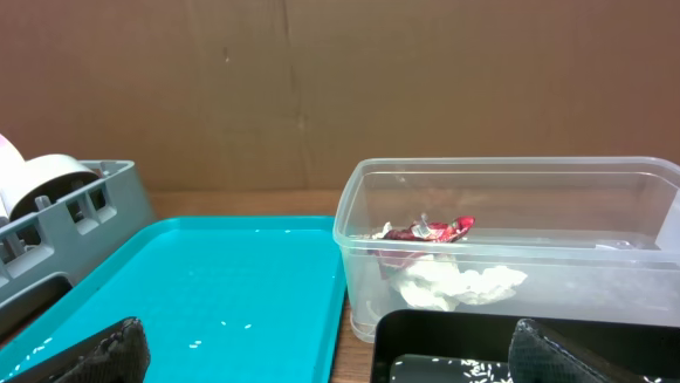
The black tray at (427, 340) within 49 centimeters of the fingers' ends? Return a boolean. True
